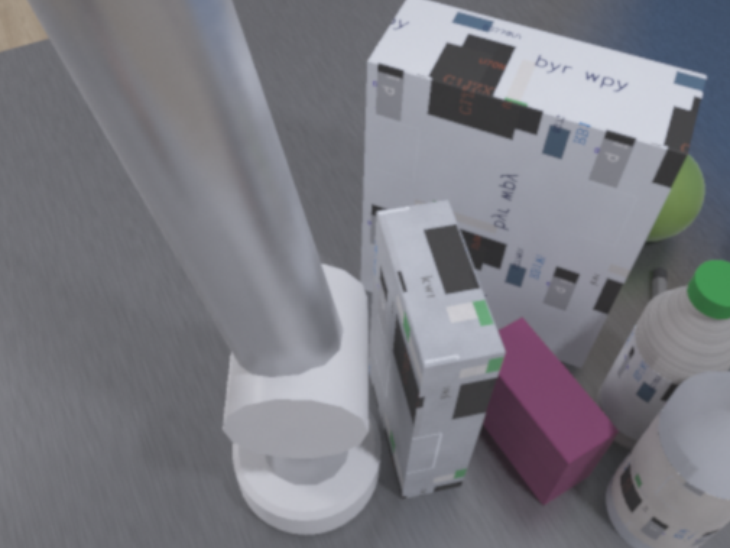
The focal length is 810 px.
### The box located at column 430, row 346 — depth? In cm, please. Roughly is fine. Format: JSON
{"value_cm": 38}

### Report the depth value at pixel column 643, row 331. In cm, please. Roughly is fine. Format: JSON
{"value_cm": 47}

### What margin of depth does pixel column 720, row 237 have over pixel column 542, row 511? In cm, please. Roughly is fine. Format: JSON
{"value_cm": 13}

